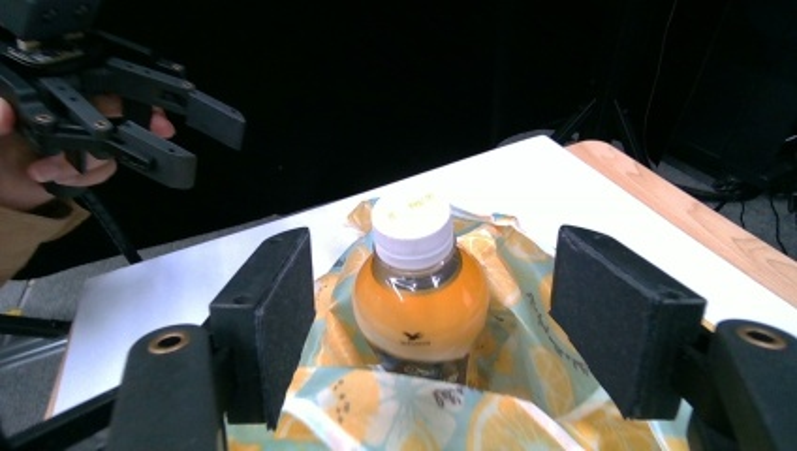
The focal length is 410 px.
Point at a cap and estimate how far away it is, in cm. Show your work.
Pixel: (410, 217)
Opposite edges: (373, 232), (452, 232)
Size in pixels = 452 - 373 = 79 px
Physical size ≈ 2.8 cm
Depth = focal length × physical size / size in pixels = 410 × 2.8 / 79 = 14.5 cm
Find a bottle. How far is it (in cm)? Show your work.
Pixel: (420, 295)
Opposite edges: (407, 372), (438, 200)
Size in pixels = √((438 - 407)² + (372 - 200)²) = 175 px
Physical size ≈ 6.9 cm
Depth = focal length × physical size / size in pixels = 410 × 6.9 / 175 = 16.2 cm
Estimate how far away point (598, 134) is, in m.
1.339
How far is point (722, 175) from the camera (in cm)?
132.9
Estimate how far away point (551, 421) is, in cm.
15.7
